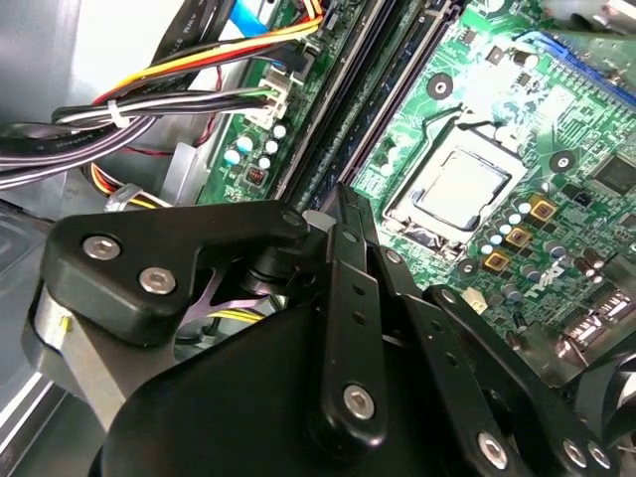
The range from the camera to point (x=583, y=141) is 19 centimeters.
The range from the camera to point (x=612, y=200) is 21 centimeters.
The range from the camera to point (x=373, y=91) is 18 centimeters.
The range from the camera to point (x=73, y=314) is 7 centimeters.
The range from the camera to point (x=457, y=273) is 23 centimeters.
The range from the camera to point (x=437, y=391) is 7 centimeters.
